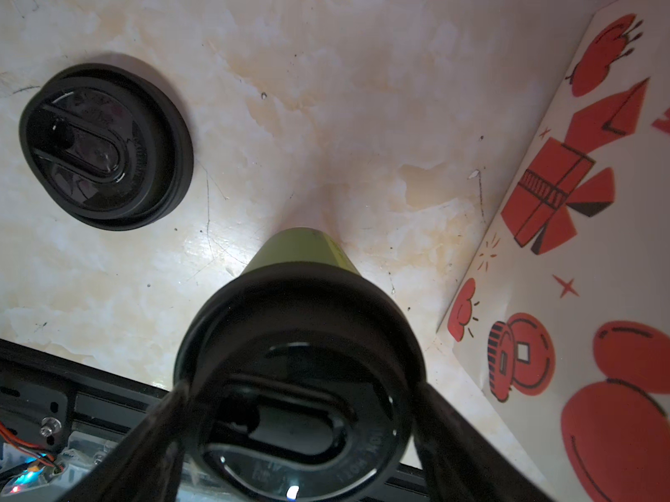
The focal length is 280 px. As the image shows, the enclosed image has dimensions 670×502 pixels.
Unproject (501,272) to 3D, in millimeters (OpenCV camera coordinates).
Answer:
(92, 11, 173)

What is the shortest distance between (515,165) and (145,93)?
23.2cm

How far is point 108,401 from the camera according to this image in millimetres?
223

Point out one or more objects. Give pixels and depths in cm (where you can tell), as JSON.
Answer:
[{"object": "green cup", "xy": [298, 248]}, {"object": "printed paper bag", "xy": [606, 217], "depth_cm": 12.4}]

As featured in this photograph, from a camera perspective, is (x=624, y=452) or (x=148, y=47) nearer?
(x=624, y=452)

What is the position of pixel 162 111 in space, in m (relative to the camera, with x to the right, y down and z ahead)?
(-0.099, -0.075, 0.147)

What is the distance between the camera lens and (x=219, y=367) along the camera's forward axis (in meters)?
0.076

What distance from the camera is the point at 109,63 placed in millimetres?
149

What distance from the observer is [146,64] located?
0.152 m

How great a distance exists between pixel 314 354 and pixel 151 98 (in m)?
0.160

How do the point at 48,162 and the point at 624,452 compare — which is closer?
the point at 624,452

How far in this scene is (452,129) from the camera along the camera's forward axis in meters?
0.185

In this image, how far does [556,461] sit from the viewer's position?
12.7 cm

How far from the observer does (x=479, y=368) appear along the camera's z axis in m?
0.181

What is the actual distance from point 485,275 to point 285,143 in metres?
0.147

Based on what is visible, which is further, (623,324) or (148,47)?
(148,47)

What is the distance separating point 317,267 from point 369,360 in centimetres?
2.9

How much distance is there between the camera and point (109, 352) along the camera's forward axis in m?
0.210
